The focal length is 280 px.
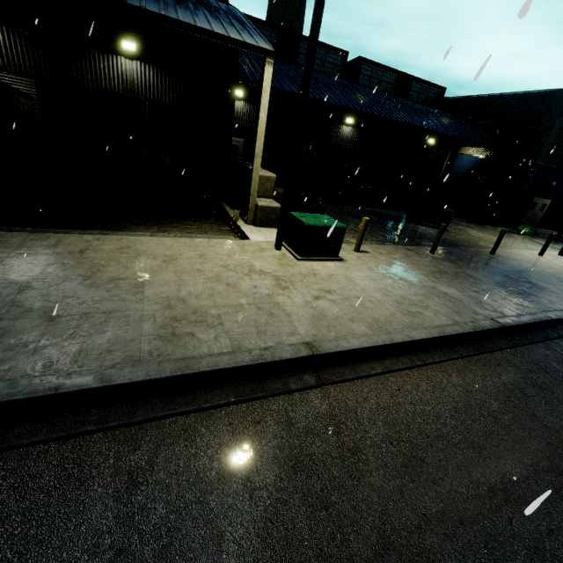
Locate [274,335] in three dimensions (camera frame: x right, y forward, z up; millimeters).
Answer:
(-112, 4766, -916)

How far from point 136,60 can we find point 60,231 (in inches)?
352

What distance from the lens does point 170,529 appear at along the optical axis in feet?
8.11

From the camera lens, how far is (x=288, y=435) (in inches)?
136

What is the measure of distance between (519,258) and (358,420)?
14.1m

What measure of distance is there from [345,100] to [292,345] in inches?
711

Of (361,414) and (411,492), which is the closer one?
(411,492)

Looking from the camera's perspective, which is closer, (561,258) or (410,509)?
(410,509)

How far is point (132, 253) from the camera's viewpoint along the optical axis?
6676 mm

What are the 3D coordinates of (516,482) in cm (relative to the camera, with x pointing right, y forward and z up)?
(285, 341, -244)

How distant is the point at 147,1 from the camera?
8.13 m

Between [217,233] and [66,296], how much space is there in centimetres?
687

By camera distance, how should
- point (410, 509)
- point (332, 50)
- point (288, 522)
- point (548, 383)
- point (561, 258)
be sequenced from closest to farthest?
point (288, 522)
point (410, 509)
point (548, 383)
point (561, 258)
point (332, 50)

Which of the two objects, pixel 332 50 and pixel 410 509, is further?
pixel 332 50

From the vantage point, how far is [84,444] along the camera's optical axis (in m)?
2.97

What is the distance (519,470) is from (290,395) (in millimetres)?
3015

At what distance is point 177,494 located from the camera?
271cm

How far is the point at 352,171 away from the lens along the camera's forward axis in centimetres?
2081

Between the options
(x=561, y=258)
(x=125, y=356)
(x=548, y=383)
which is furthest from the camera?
(x=561, y=258)

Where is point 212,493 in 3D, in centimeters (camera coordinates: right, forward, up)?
(-68, 277, -208)

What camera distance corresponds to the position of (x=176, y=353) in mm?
4016

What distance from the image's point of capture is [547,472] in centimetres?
360

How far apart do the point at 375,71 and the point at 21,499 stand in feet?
107
